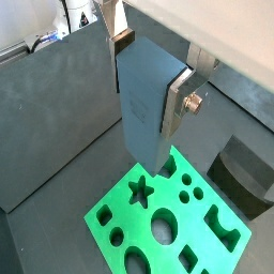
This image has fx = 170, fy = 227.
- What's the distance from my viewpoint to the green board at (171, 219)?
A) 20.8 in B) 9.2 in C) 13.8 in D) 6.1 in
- C) 13.8 in
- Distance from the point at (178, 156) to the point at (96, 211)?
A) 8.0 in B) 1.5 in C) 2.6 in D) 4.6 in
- A) 8.0 in
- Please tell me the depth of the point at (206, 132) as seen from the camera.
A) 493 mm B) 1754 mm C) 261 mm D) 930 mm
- A) 493 mm
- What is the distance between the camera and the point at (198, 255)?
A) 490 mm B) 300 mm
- B) 300 mm
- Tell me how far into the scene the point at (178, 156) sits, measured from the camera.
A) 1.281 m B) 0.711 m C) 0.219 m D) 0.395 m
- D) 0.395 m
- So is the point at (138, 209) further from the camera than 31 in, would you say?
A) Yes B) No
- B) No
